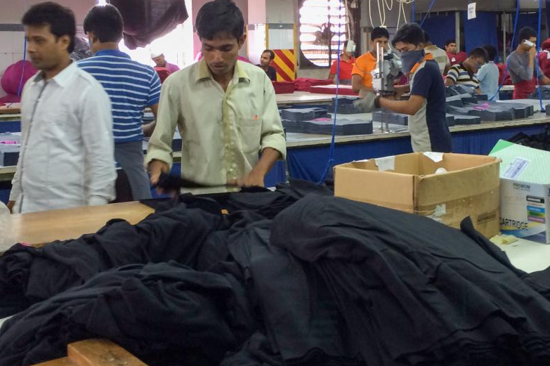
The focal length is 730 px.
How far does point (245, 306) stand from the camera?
1.42 metres

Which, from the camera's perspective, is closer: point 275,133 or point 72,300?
point 72,300

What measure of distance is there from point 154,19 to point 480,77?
13.6 ft

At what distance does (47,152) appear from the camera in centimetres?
262

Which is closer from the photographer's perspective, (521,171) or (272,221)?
(272,221)

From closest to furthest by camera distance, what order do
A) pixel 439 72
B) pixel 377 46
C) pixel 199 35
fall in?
1. pixel 199 35
2. pixel 439 72
3. pixel 377 46

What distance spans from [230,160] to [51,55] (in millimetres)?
775

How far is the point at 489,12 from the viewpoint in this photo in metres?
15.6

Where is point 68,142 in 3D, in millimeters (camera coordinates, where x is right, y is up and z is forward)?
(-739, 143, 2626)

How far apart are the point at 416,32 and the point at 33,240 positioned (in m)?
3.50

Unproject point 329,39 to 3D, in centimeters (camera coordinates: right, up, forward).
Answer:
(105, 275, 1400)

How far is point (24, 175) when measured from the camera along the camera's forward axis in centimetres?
270

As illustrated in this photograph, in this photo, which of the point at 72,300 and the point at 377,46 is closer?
the point at 72,300

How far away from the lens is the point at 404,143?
5.83 meters

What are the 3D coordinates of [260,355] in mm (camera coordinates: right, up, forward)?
(-26, -304, 1313)

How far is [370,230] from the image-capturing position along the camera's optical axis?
4.56 ft

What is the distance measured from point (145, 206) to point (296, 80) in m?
9.70

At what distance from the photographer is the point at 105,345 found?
1.33m

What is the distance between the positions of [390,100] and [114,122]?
2.14m

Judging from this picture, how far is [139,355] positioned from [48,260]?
0.51 metres

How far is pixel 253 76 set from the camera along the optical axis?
2908mm

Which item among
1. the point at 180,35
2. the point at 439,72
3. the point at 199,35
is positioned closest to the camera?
the point at 199,35

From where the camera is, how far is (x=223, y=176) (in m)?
2.86
